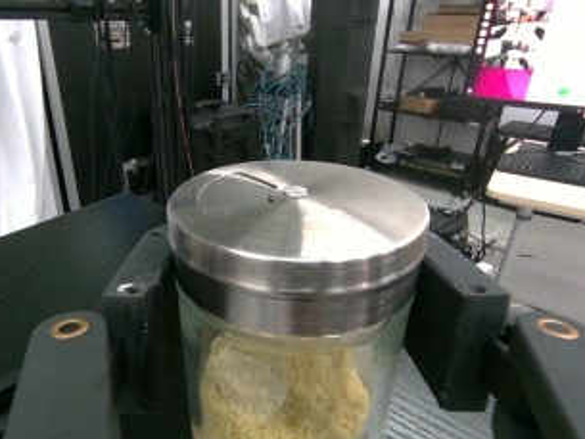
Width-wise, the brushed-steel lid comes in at 1.8 inches.
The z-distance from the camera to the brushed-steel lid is 2.8 inches.
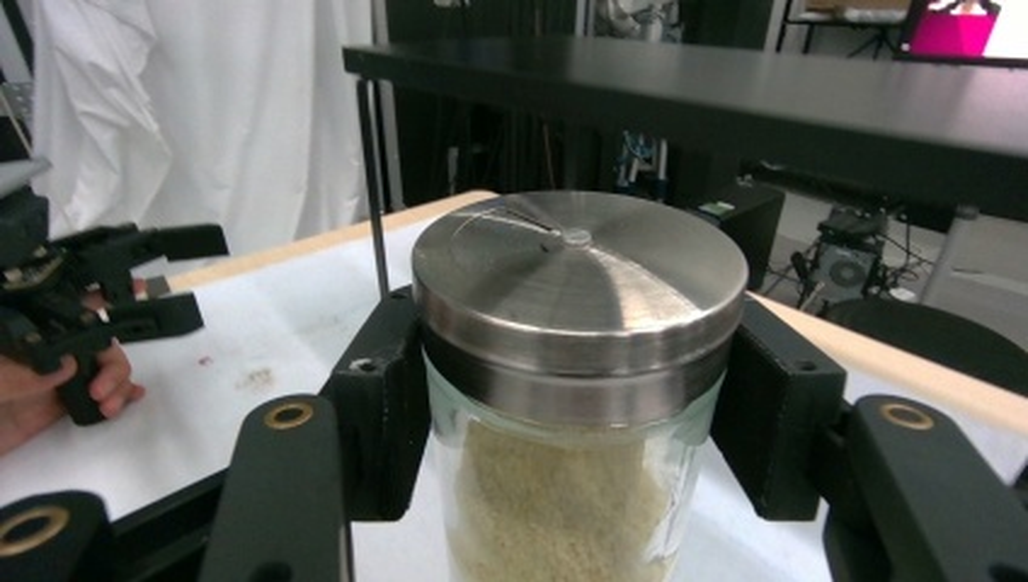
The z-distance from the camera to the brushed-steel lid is 2.8 inches.
